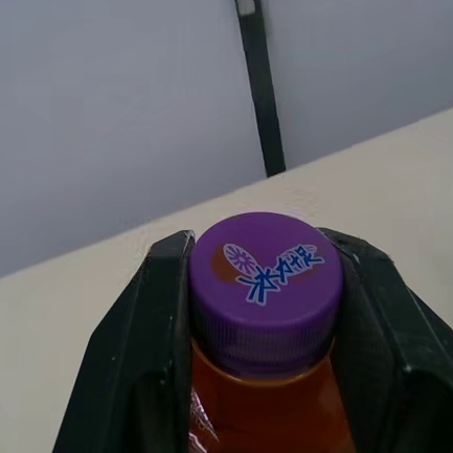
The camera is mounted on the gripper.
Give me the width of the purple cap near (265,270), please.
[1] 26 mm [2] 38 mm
1
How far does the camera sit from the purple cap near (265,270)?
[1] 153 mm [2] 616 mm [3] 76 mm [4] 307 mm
3
